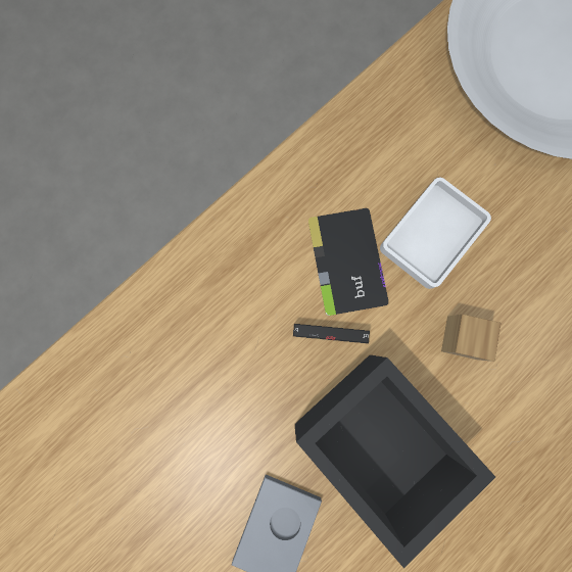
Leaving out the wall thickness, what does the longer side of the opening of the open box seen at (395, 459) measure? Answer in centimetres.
8.5
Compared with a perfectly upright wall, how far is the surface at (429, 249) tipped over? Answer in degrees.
90
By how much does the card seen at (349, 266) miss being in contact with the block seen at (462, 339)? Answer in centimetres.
5.0
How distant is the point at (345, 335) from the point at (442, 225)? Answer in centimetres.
12.8
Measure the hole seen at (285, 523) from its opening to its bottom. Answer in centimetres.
0.5
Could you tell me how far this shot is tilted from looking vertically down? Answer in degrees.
8
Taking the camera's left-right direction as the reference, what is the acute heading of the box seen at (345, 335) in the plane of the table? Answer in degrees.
5
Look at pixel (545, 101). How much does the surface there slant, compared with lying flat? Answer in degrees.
0
